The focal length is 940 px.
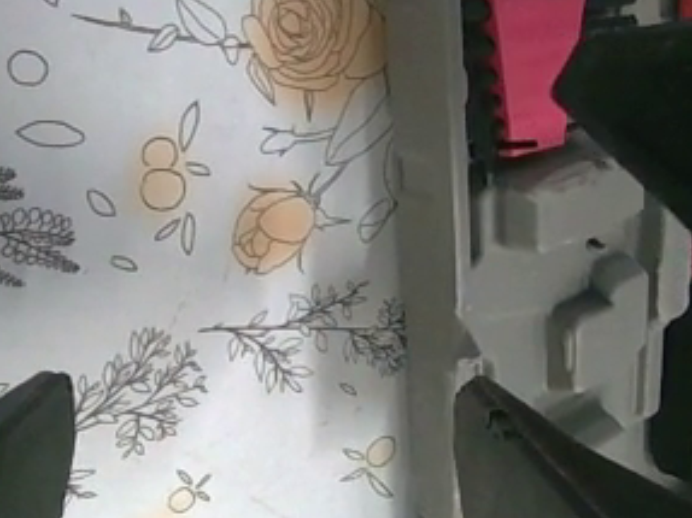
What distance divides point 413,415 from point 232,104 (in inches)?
3.36

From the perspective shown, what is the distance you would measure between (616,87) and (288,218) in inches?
2.74

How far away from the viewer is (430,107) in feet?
0.574

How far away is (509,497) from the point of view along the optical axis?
4.63 inches

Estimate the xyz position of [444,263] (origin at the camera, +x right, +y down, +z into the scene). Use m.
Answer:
(0.019, 0.001, 0.185)

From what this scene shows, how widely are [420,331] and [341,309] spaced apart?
0.017m

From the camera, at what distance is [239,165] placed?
174mm

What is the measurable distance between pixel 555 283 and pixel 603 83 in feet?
0.285

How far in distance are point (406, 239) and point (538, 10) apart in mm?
53

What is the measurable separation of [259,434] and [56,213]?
6.7 centimetres

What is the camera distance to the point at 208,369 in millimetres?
182

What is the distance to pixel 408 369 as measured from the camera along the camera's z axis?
213 millimetres

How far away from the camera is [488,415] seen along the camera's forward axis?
5.06 inches

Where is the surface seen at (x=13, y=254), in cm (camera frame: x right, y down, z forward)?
(-5.5, -0.1, 15.1)

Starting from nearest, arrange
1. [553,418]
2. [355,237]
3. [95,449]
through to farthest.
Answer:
1. [95,449]
2. [355,237]
3. [553,418]

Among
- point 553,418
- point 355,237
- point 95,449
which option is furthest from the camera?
point 553,418

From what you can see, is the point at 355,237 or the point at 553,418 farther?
the point at 553,418

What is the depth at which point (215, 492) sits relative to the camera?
0.625 ft

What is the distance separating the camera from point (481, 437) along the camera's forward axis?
13.3 cm

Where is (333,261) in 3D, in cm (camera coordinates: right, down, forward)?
(-0.3, 0.1, 19.4)

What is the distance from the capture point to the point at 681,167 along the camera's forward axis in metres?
0.137
